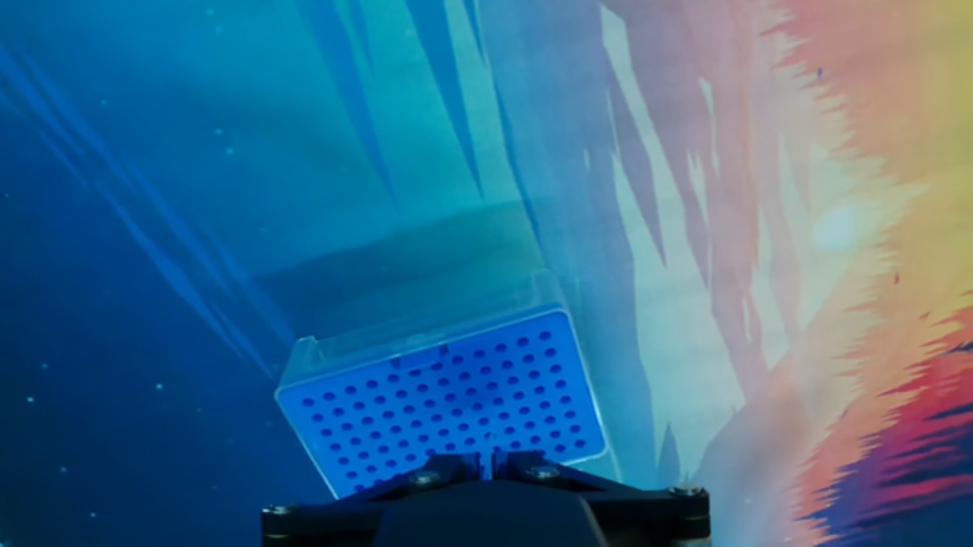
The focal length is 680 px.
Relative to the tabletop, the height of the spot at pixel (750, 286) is zero inches.
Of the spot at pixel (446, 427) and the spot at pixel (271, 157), the spot at pixel (446, 427) is higher.
